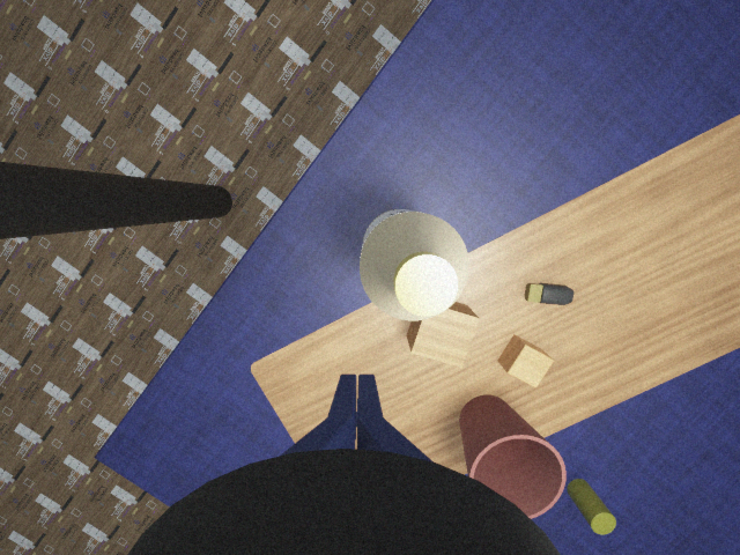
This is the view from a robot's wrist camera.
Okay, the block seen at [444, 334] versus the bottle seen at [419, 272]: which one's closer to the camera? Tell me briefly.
Going with the bottle.
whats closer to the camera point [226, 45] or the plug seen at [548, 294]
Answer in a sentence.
The plug seen at [548, 294] is nearer the lens.
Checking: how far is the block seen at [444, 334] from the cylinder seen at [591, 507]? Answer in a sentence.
My estimate is 22.2 centimeters.
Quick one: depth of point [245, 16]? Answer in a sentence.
The camera is 108.1 centimeters from point [245, 16].
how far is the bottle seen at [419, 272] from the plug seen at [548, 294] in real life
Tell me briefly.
Just about 22.0 centimeters.
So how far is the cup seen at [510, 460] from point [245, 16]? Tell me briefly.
Roughly 119.9 centimeters.
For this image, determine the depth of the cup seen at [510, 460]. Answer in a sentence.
The camera is 37.5 centimeters from the cup seen at [510, 460].
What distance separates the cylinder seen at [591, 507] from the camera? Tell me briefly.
Close to 38.0 centimeters.
